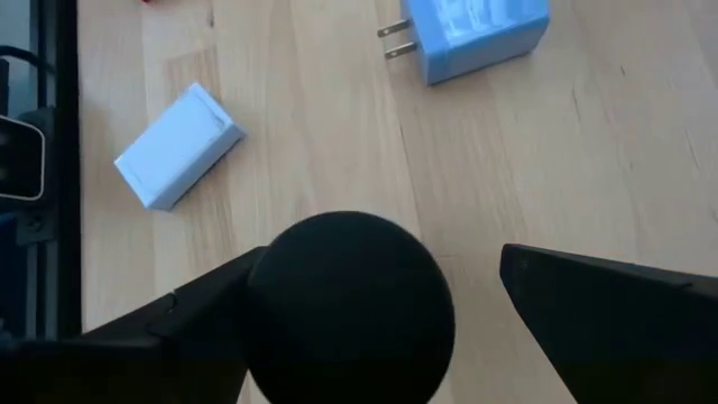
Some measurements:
Question: From the camera's view, compared with the pale-blue plug block at 477,33, is the white block at 177,146 right or left?
Answer: left

Question: can you tell me if the pale-blue plug block at 477,33 is down or up from the white block at 177,146 in the picture?
Answer: up

